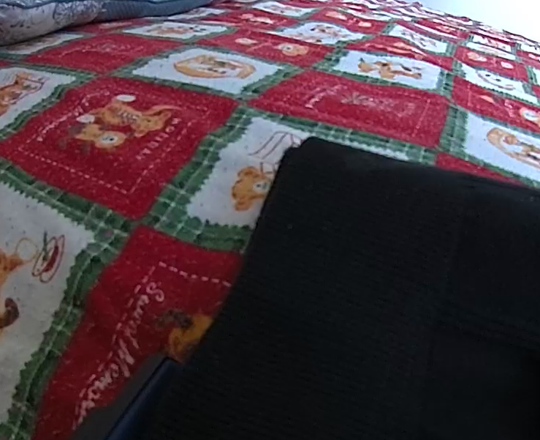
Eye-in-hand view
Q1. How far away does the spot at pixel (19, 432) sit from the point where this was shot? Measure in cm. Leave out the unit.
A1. 9.7

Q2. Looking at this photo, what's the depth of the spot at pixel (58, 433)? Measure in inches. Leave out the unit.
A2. 3.8

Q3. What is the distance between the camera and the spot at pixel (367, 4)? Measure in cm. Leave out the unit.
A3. 87.5

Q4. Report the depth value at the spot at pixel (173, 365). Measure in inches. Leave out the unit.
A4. 3.9

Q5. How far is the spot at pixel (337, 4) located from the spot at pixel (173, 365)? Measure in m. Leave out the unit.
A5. 0.816

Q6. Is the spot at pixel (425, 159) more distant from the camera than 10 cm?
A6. Yes

